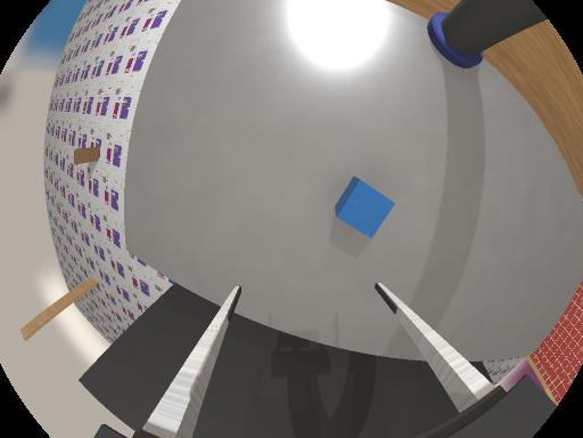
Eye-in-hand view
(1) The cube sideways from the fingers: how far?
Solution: Right by 6 cm
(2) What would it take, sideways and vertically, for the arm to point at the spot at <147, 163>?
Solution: Left by 24 cm / up by 11 cm
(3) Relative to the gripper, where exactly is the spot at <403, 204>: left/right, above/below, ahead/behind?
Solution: Right by 13 cm / up by 4 cm / forward by 10 cm
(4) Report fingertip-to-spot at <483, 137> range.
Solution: ~30 cm
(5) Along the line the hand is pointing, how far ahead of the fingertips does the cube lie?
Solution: ~7 cm
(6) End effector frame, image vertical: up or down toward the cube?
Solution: Up
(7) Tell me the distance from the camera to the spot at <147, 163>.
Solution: ~26 cm
